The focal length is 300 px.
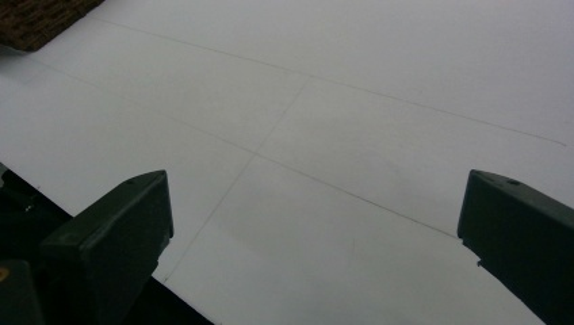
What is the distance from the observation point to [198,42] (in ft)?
1.058

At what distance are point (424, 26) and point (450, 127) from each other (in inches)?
4.85

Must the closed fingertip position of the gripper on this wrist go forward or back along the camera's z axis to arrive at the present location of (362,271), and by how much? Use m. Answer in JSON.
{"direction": "forward", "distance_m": 0.058}

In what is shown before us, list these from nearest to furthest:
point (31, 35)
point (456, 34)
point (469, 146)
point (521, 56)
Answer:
point (469, 146), point (521, 56), point (456, 34), point (31, 35)

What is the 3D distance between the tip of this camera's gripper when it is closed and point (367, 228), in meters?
0.090

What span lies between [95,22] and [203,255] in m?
0.371

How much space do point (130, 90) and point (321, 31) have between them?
0.202 metres

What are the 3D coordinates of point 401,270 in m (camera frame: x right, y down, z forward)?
(0.066, 0.062, 0.168)

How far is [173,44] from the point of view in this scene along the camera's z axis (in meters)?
0.329

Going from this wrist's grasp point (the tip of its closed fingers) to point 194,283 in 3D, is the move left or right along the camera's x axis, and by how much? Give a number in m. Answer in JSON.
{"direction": "left", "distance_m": 0.066}

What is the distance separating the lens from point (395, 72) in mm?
251

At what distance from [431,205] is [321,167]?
0.247 feet

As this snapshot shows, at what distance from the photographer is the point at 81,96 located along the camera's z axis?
0.303 m

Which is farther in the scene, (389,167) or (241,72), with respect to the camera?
(241,72)

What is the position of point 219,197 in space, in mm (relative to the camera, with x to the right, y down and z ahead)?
(-48, 25, 213)

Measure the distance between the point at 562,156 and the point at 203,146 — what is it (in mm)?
251

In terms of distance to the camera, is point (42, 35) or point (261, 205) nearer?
point (261, 205)

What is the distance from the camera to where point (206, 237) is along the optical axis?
0.198 meters

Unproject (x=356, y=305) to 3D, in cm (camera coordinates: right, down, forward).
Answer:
(3.9, 7.9, 16.2)

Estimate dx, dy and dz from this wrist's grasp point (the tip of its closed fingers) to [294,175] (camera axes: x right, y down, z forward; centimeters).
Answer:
(-0.3, 0.3, 10.0)

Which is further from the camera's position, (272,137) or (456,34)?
(456,34)

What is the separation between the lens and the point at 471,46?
9.98 inches

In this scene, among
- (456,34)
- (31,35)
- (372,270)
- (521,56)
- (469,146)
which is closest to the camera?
(372,270)

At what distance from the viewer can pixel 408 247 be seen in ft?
0.571

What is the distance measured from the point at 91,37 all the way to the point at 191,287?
0.353m

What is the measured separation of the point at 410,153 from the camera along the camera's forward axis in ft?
0.679

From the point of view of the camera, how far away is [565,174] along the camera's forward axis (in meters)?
0.182
